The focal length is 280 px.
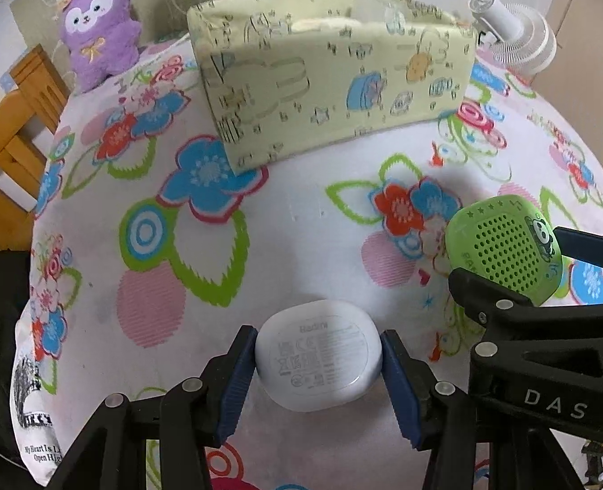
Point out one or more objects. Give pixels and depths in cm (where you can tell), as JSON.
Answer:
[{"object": "purple plush toy", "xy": [98, 29]}, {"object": "white earbud case", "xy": [318, 365], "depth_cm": 9.7}, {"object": "flowered tablecloth", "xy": [313, 235], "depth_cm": 17.0}, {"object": "pale green fabric storage box", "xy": [336, 82], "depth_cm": 14.5}, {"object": "white desk fan", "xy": [519, 42]}]

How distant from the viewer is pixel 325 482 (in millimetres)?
110

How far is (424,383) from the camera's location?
0.071m

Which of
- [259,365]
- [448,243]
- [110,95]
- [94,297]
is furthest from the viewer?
[110,95]

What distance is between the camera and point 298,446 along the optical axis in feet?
0.394

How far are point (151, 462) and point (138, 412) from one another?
108 mm

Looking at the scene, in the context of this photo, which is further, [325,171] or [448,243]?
[325,171]

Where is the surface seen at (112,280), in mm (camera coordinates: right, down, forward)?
(-137, 23, 165)

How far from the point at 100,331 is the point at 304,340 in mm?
154

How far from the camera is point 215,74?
0.115m

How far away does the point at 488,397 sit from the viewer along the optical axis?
57 mm

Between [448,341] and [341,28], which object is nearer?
[341,28]

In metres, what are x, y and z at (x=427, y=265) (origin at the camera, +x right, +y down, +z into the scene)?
(0.079, 0.012, 0.159)

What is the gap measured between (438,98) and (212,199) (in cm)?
19.3

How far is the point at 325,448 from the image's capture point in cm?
11.9

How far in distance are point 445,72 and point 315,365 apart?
21.2 centimetres

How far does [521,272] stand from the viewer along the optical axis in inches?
4.71

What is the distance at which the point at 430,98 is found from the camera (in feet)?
0.590
